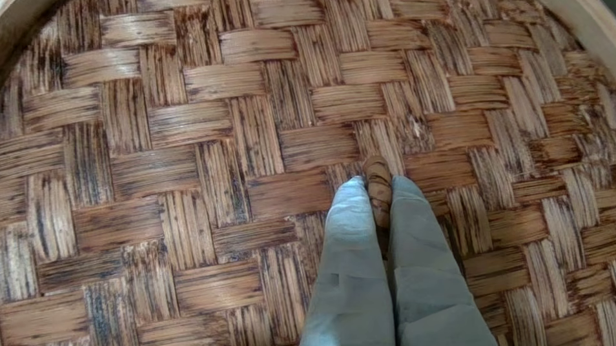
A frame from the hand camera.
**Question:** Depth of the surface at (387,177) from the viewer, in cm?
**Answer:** 15.0

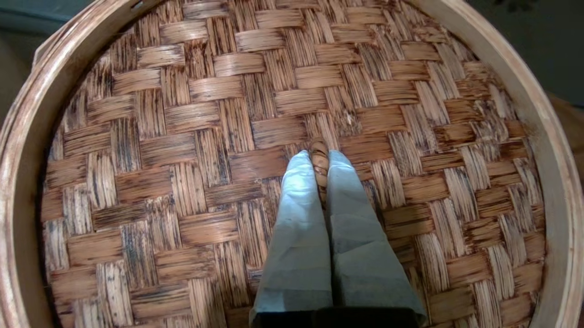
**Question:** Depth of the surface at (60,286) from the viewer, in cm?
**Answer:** 13.7

